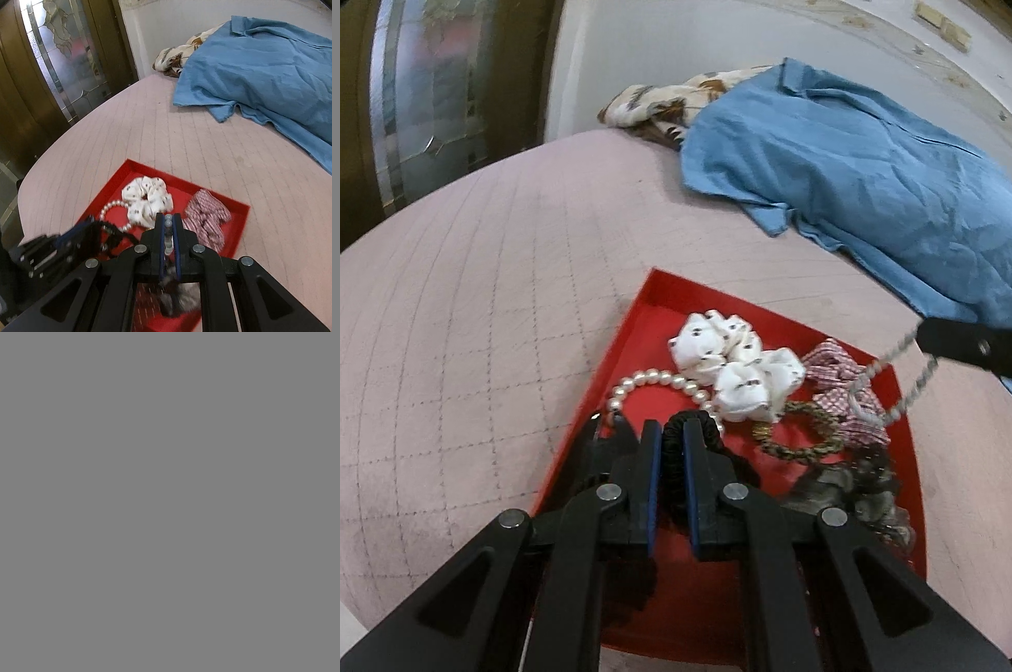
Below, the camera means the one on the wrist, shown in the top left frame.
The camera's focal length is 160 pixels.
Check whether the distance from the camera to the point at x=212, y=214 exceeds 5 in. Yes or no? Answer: yes
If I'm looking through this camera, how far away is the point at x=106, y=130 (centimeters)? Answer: 43.8 cm
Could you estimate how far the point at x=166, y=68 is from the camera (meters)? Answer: 0.578 m
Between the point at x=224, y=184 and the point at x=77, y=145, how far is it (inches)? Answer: 16.5 in
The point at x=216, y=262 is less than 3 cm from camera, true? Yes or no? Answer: no
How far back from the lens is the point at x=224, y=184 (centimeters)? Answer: 27.4 cm
